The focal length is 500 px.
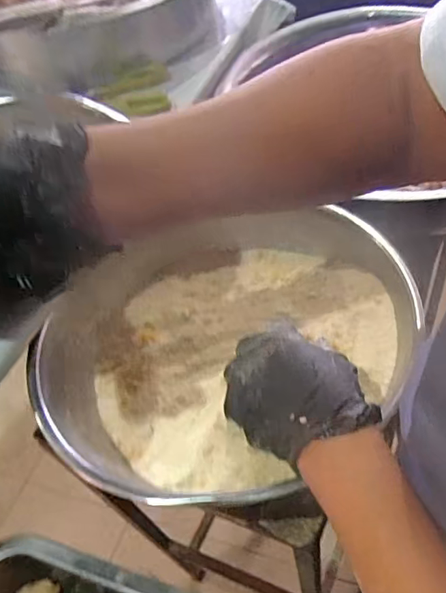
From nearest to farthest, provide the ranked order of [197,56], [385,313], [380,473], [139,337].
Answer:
[380,473]
[385,313]
[139,337]
[197,56]

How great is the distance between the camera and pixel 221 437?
391 mm

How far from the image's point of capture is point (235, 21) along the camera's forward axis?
2.387ft

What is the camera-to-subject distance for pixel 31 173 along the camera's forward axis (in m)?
0.279

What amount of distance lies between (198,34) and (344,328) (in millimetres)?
455

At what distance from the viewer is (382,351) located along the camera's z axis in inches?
16.28

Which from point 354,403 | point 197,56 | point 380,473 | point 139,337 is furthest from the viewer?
point 197,56

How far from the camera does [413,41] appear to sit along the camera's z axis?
0.291 metres

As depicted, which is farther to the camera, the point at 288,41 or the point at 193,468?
the point at 288,41

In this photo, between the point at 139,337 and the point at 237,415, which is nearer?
the point at 237,415

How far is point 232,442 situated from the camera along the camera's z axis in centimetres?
38.3

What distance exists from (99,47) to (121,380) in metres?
0.394

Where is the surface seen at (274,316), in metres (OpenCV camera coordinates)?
(0.052, 0.022, 0.478)

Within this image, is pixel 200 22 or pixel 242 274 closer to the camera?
pixel 242 274

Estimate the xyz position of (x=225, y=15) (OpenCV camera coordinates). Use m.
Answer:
(0.010, -0.381, 0.737)

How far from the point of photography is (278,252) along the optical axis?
0.535 meters

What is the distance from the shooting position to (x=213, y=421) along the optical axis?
0.416 meters

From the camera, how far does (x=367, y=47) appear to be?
0.950ft

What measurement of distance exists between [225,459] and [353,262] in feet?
0.761

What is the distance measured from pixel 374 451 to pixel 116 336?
0.981 ft

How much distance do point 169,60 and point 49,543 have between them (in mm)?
550

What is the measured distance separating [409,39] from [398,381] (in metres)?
0.242

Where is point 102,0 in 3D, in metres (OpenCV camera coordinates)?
(-0.129, -0.329, 0.624)
